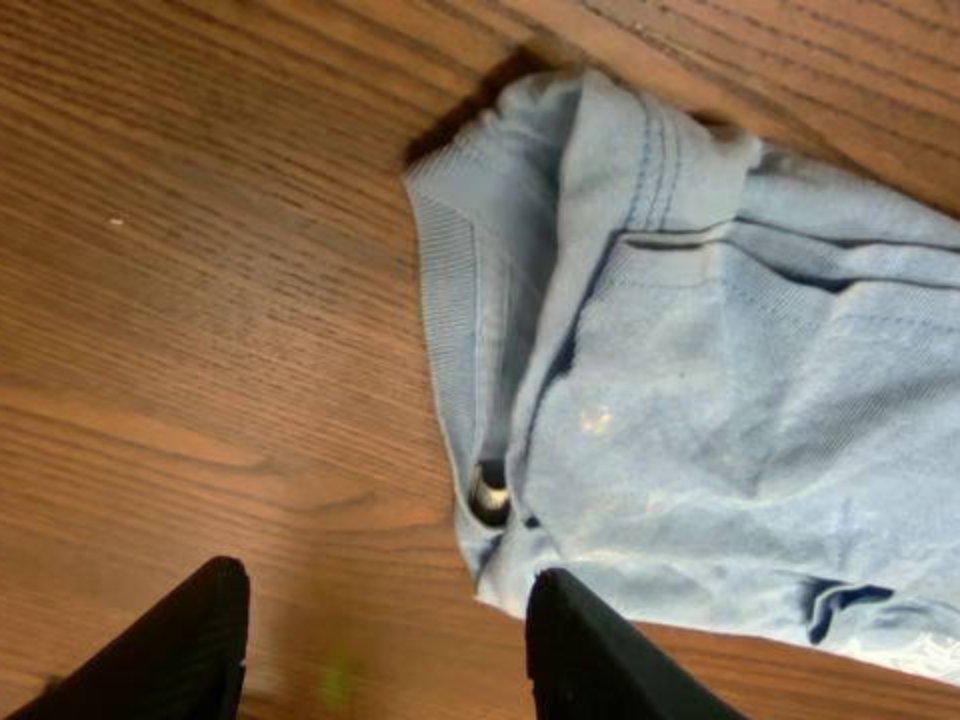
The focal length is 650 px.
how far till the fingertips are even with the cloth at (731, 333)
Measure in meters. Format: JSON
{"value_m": 0.081}

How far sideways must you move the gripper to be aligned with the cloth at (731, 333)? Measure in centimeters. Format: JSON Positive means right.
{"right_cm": 8.7}

